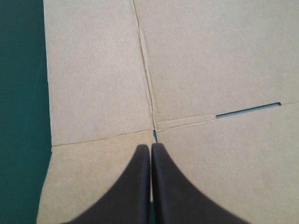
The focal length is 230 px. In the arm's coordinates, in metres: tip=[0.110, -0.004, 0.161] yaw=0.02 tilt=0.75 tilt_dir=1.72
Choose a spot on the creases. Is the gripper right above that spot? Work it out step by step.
Creases: pixel (154, 128)
Going straight down, the gripper lands at: (161, 173)
Offset right in the picture ≈ -0.004 m
Offset up in the picture ≈ 0.039 m
Picture right, in the arm's axes = (cos(yaw), sin(yaw)) = (cos(0.02), sin(0.02)) = (1.000, 0.020)
Picture up, in the arm's axes = (-sin(yaw), cos(yaw)) = (-0.020, 1.000)
Move = offset right × picture right + offset up × picture up = -0.004 × (1.000, 0.020) + 0.039 × (-0.020, 1.000) = (-0.005, 0.039) m
Target = tip + move = (0.110, -0.004) + (-0.005, 0.039) = (0.105, 0.035) m
Distance to move = √((-0.005)² + 0.039²) = 0.039 m
Lined up (within 0.02 m)? 0.039 ≥ 0.02, so no
